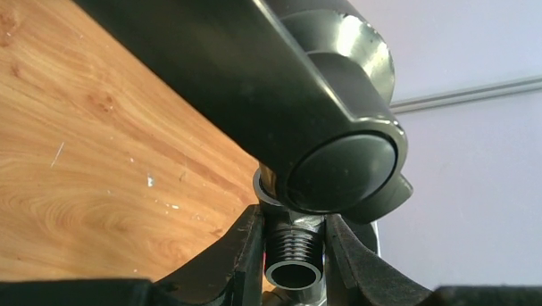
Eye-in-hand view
* **viewer distance to pixel (220,9):** 6.4 centimeters
* **viewer distance to pixel (482,238):** 82.4 centimeters
* **viewer distance to pixel (122,67):** 38.1 centimeters
* **viewer distance to pixel (323,128):** 8.5 centimeters
* **viewer distance to pixel (185,221):** 42.1 centimeters
* **viewer distance to pixel (128,141):** 37.3 centimeters
